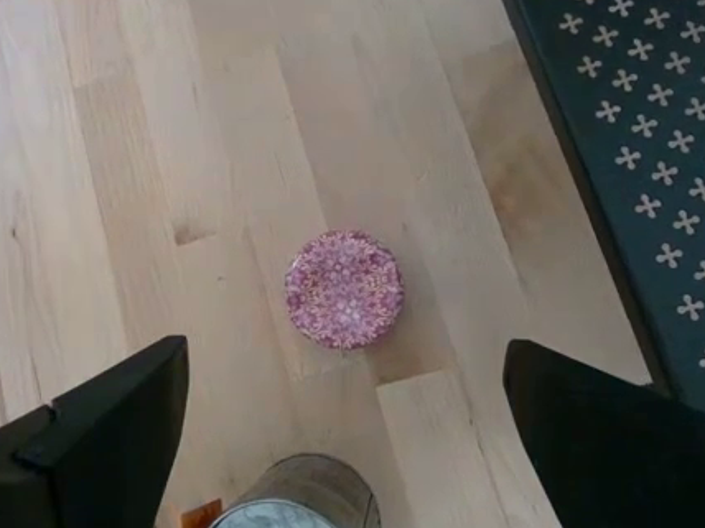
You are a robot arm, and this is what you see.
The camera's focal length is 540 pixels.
To centre the orange tag seen at column 196, row 520, which direction would be productive to pan, right or left?
A: left
B: right
Answer: A: left
For a narrow frame that holds only half the photo, right or left, which half should go in so the orange tag seen at column 196, row 520 is excluded?
A: right
B: left
Answer: A: right
